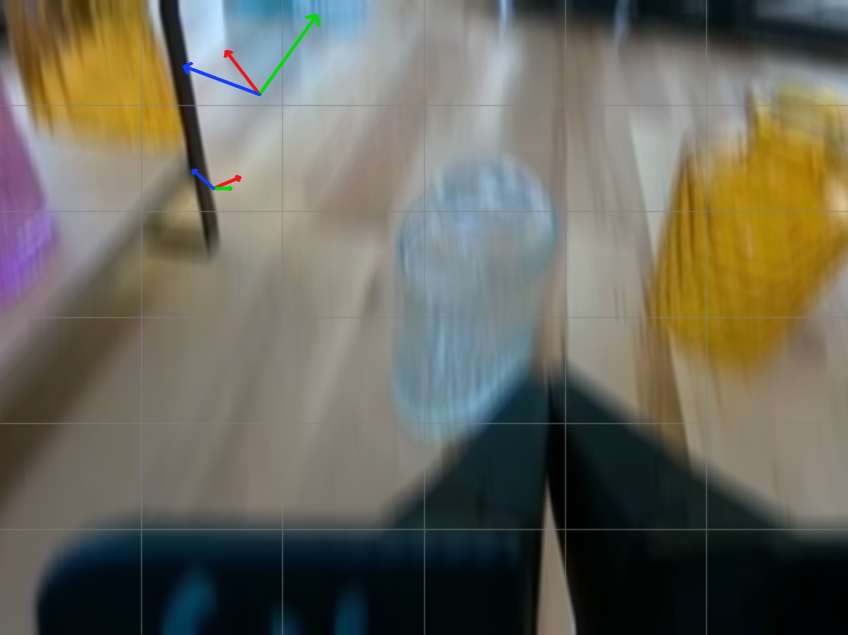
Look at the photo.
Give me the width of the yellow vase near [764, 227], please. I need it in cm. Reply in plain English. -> Edge to edge, the yellow vase near [764, 227] spans 7.0cm.
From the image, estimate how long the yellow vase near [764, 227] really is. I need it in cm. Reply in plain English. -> Measured end to end, the yellow vase near [764, 227] is approximately 11.0cm.
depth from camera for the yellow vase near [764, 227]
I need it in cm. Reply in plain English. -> Measured from the camera, the yellow vase near [764, 227] is 21.5cm away.
